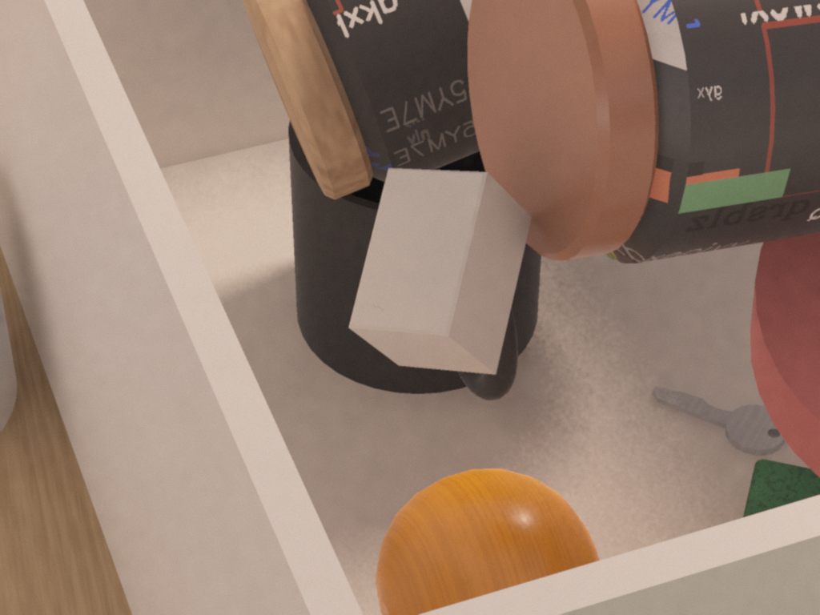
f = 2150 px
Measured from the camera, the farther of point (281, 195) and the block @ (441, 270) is point (281, 195).
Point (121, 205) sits 45.5 centimeters from the camera.
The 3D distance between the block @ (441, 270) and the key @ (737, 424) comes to 23.0 centimeters.
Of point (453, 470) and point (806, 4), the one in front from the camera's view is point (806, 4).
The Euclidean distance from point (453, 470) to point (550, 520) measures 10.0 centimeters.
